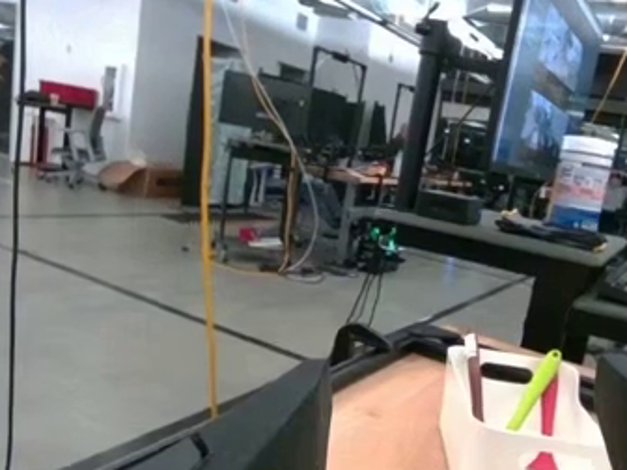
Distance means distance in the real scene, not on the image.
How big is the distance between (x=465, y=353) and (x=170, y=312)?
10.035 ft

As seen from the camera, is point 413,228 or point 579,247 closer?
point 579,247

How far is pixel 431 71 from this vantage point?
123.2cm

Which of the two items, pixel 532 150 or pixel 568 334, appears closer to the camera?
pixel 568 334

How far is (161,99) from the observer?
637.5 centimetres

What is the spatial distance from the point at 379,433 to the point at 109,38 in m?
6.358

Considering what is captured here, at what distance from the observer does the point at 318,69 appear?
572.2cm

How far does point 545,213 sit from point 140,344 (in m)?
2.265

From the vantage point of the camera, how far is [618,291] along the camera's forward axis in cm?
101.9

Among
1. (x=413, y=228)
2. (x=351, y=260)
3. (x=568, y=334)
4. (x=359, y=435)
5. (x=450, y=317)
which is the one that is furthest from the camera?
(x=351, y=260)

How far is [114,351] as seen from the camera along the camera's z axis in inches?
112.20

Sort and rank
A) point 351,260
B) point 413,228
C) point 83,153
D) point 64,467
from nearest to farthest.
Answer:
1. point 413,228
2. point 64,467
3. point 351,260
4. point 83,153

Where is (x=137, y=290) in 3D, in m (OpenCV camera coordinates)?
(-1.031, 0.335, 3.777)

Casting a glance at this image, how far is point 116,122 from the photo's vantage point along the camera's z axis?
20.857ft

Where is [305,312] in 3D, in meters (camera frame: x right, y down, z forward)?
(-0.040, 0.499, 3.906)

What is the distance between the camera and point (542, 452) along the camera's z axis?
0.422 m

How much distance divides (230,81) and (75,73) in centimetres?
212.8

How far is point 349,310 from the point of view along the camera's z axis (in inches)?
158.46

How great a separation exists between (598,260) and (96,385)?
2.084m

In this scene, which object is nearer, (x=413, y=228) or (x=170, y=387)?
(x=413, y=228)

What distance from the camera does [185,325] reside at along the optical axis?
3319 millimetres

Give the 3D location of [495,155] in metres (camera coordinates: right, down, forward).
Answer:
(0.325, -0.142, 1.051)

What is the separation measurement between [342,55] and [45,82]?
2.947 meters
